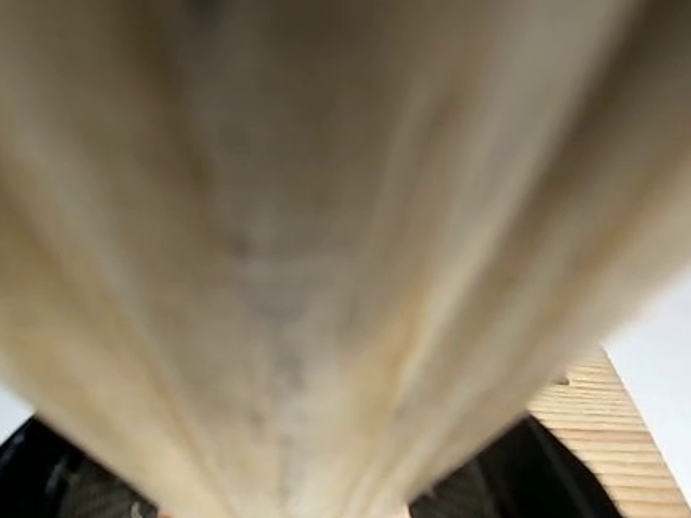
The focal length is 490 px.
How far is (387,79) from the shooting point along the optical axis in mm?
69

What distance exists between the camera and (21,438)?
6.3 cm

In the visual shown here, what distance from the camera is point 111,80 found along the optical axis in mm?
71

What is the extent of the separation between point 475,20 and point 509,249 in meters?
0.03

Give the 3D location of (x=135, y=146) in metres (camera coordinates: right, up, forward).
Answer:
(-0.032, 0.017, 0.073)

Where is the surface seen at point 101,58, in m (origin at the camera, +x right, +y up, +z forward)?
(-0.035, 0.029, 0.070)

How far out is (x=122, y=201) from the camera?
7.4 cm

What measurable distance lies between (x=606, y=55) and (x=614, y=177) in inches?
0.77

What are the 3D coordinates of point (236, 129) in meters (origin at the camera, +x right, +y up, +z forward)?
(-0.016, 0.019, 0.071)

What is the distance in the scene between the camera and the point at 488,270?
0.08m

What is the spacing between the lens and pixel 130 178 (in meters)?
0.07

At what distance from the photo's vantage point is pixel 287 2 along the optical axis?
0.219 feet

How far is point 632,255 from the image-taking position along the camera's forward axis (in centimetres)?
9.6

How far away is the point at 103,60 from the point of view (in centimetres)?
7.0

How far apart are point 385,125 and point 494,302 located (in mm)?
33

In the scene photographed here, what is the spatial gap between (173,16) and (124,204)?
2.8 centimetres

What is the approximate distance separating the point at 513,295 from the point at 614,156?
26mm
